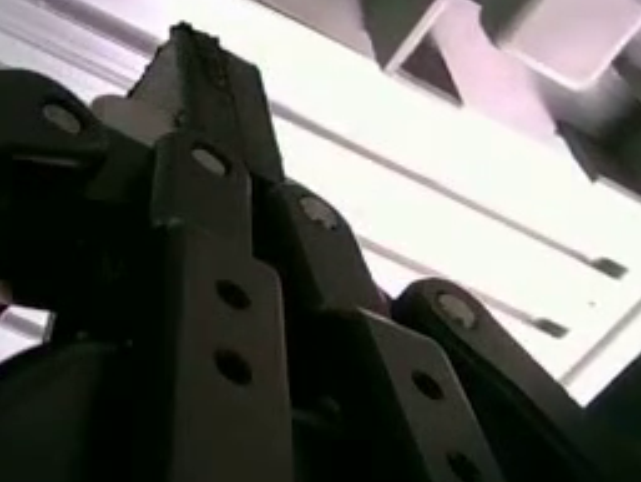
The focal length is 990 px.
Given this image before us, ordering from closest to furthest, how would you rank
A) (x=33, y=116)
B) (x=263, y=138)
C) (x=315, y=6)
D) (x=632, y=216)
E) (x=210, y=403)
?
(x=210, y=403) → (x=33, y=116) → (x=263, y=138) → (x=315, y=6) → (x=632, y=216)

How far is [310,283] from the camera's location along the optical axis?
0.12 meters

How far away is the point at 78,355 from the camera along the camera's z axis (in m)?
0.09

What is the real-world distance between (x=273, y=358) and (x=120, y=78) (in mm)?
315

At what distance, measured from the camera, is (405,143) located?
42.1 cm

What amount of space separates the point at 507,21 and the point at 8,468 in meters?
0.19

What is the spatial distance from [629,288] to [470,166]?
104mm

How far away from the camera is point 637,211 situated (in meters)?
0.45

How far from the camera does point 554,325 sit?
0.49 m

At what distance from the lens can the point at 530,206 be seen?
446mm

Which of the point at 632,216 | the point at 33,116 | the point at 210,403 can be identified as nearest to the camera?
the point at 210,403

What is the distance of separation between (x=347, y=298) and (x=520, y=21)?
0.14 m

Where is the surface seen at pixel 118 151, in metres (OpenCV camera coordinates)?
(-0.025, -0.011, 0.122)

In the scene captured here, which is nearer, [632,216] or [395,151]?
[395,151]

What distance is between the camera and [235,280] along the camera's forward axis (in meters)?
0.10

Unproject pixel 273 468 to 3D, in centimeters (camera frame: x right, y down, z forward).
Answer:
(-0.4, 1.8, 7.9)

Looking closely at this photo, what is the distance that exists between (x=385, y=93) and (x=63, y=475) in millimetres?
341

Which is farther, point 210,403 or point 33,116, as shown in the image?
point 33,116

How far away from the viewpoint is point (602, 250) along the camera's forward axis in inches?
18.32

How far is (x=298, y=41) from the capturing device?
387mm

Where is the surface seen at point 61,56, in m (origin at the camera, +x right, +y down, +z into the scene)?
(-0.103, -0.073, 0.381)

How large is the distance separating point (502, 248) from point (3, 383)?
39.2 centimetres

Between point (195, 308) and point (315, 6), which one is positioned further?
point (315, 6)
